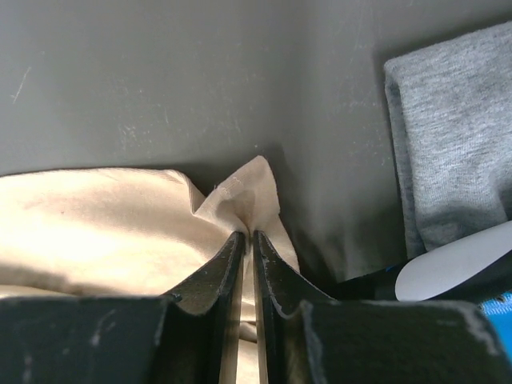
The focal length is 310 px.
Work out how far left or right the tan cloth near 109,230 is from the claw. Tell me briefly. -> Maybe 7.9 cm to the left.
In the direction the fingers point, how far is the tan cloth near 109,230 ahead of the jaws? Tell me briefly. -> 1.8 cm along the approach axis.
